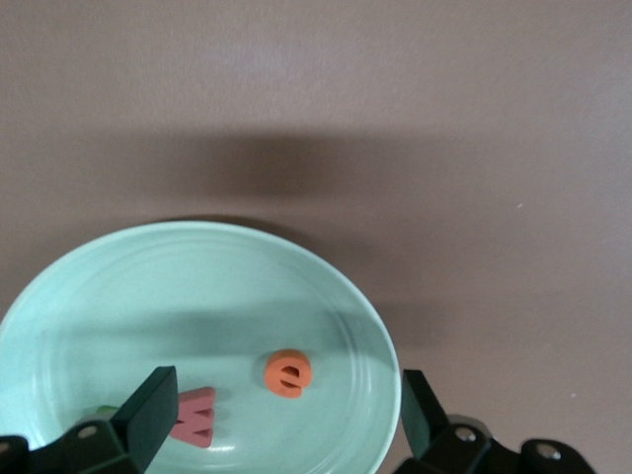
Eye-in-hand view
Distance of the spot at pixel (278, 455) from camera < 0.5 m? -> Yes
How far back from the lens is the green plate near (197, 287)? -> Around 0.192 m
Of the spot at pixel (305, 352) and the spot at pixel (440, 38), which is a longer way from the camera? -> The spot at pixel (305, 352)
